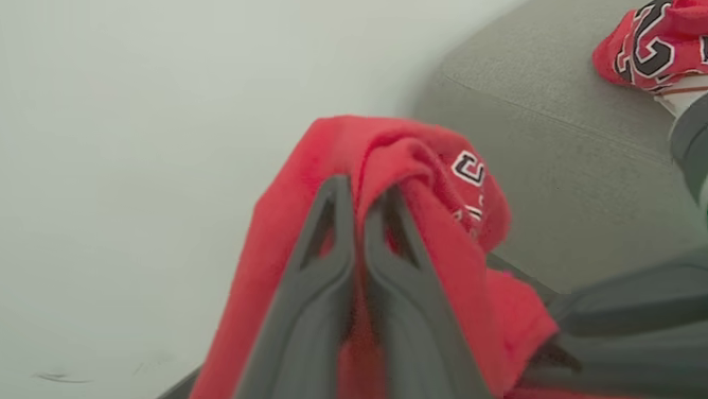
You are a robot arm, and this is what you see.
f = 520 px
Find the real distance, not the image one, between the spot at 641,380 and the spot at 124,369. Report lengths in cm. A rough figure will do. 65 cm.
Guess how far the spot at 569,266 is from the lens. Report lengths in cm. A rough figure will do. 58 cm.
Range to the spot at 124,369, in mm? 642 mm.
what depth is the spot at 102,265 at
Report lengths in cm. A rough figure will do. 56 cm.
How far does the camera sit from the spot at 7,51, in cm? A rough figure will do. 40 cm.
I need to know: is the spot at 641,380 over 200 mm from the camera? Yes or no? No.
